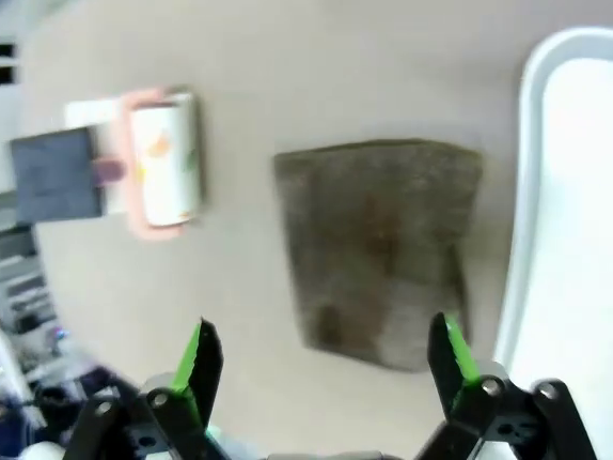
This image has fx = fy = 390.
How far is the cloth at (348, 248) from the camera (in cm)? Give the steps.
Real size ≈ 14.0 cm
Edge pixels: (286, 242), (462, 260)
Size in pixels = sqrt((462 - 286)^2 + (260 - 242)^2) = 177 px
Distance = focal length * real size / size in pixels = 390 * 14.0 / 177 = 30.8 cm
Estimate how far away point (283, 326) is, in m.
0.361
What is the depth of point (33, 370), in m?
1.688
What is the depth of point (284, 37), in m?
0.290
